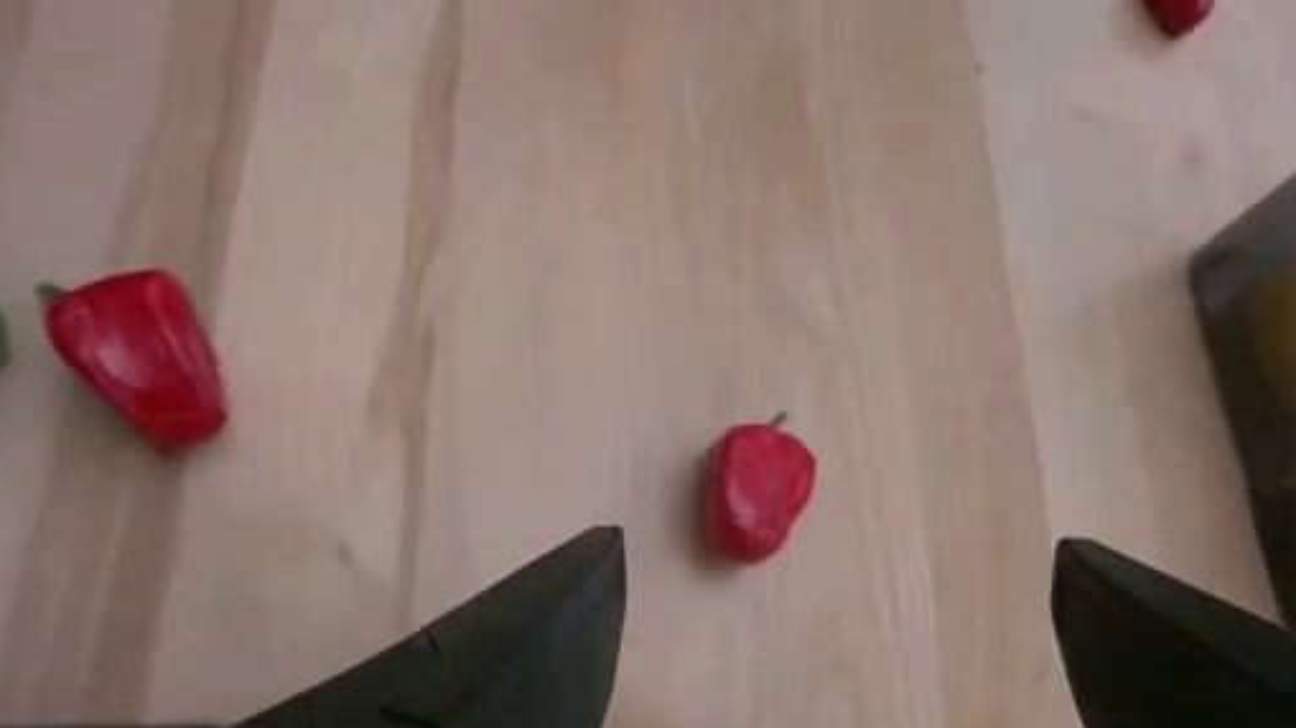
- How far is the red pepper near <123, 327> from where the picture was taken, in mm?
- 162 millimetres.
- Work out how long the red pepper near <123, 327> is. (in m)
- It measures roughly 0.036 metres.
